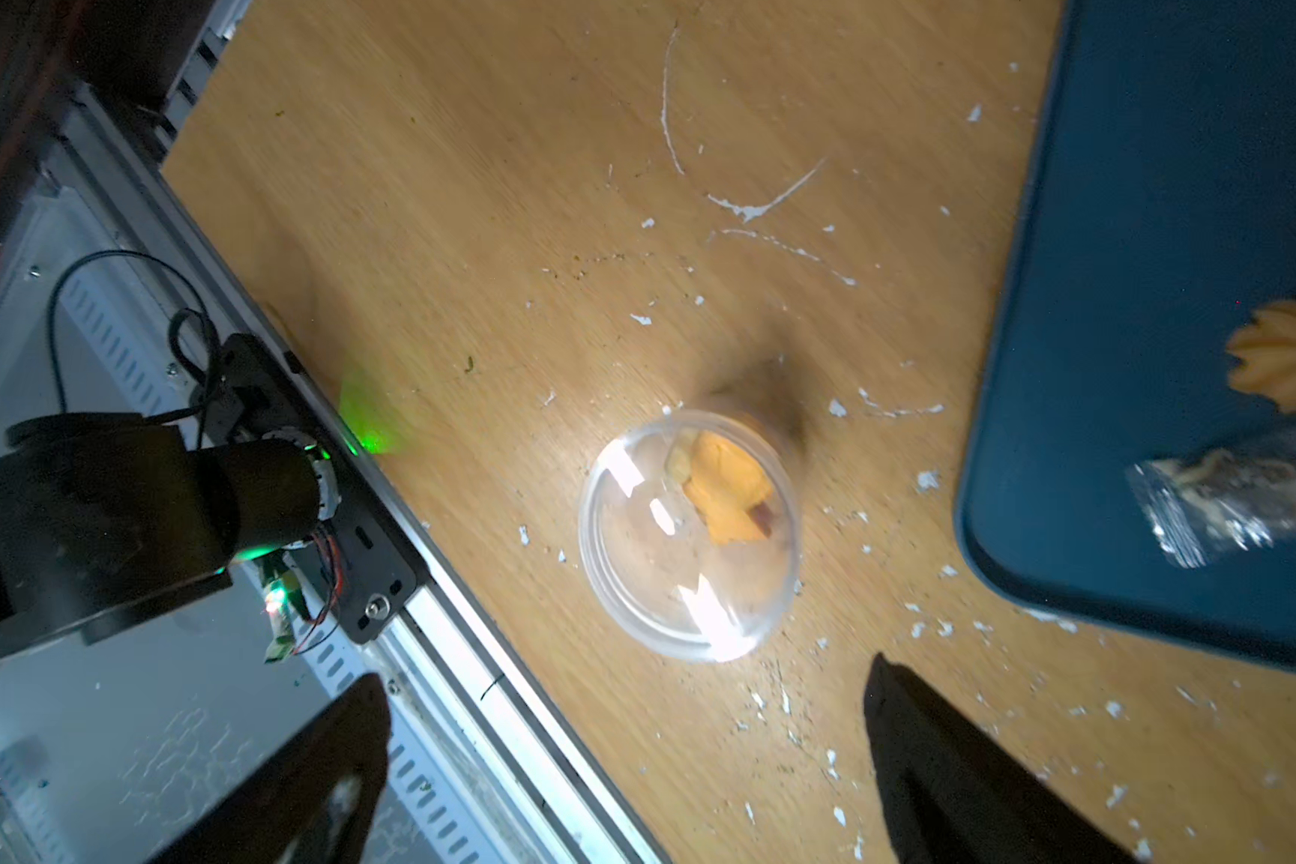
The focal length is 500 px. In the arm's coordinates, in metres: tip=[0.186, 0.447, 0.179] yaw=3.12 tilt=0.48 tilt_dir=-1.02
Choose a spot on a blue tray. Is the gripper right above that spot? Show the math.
Blue tray: at (1180, 172)
Going straight down, the gripper lands at: (674, 589)
Error right in the image: about 0.177 m
Error up in the image: about 0.132 m
Image right, in the arm's axes = (cos(yaw), sin(yaw)) = (cos(3.12), sin(3.12)) = (-1.000, 0.022)
Image up, in the arm's axes = (-sin(yaw), cos(yaw)) = (-0.022, -1.000)
Move = error right * image right + error up * image up = 0.177 * (-1.000, 0.022) + 0.132 * (-0.022, -1.000) = (-0.180, -0.128) m
Goal = tip + move = (0.186, 0.447) + (-0.180, -0.128) = (0.006, 0.319) m
Distance to move = sqrt((-0.180)^2 + (-0.128)^2) = 0.221 m
Lined up (within 0.02 m)? 0.221 >= 0.02, so no
